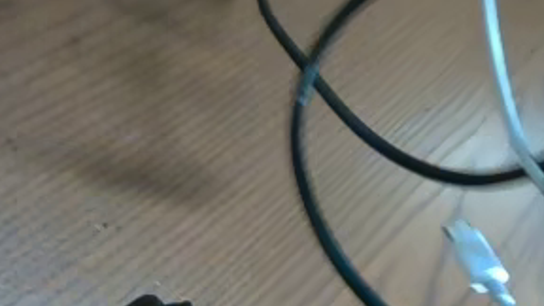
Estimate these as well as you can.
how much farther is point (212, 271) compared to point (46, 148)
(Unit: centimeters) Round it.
4 centimeters
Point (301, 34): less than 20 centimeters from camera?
No
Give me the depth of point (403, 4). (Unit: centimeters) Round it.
33 centimeters
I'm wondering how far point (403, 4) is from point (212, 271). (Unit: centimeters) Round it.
18 centimeters
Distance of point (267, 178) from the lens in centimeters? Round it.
26 centimeters
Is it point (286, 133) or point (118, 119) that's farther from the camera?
Point (286, 133)
